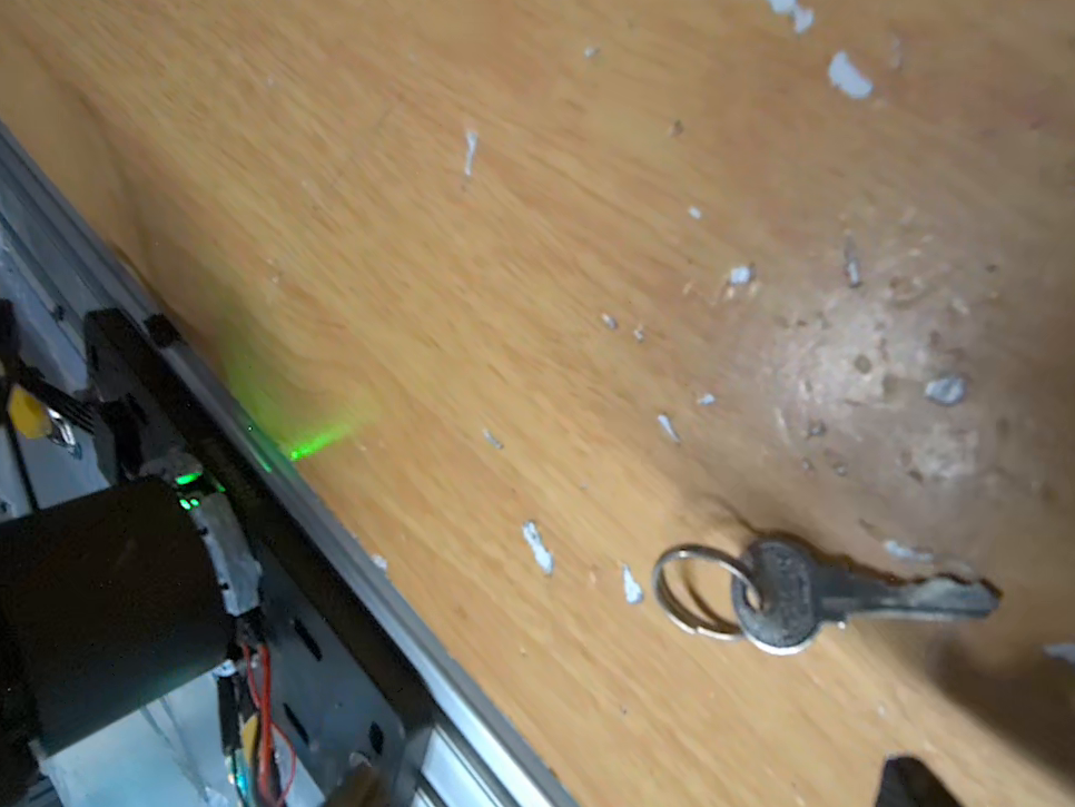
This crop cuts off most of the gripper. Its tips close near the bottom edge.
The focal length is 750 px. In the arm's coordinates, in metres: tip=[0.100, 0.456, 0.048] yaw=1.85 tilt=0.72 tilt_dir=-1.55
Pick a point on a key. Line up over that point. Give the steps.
Key: pixel (808, 590)
Going straight down, the gripper lands at: (770, 647)
Gap right in the picture ≈ 0.006 m
Gap up in the picture ≈ 0.012 m
Picture right, in the arm's axes = (cos(yaw), sin(yaw)) = (cos(1.85), sin(1.85)) = (-0.276, 0.961)
Picture up, in the arm's axes = (-sin(yaw), cos(yaw)) = (-0.961, -0.276)
Move = gap right × picture right + gap up × picture up = 0.006 × (-0.276, 0.961) + 0.012 × (-0.961, -0.276) = (-0.013, 0.002) m
Target = tip + move = (0.100, 0.456) + (-0.013, 0.002) = (0.087, 0.458) m
Distance to move = √((-0.013)² + 0.002²) = 0.013 m
Already lined up (within 0.02 m)? 0.013 < 0.02, so yes
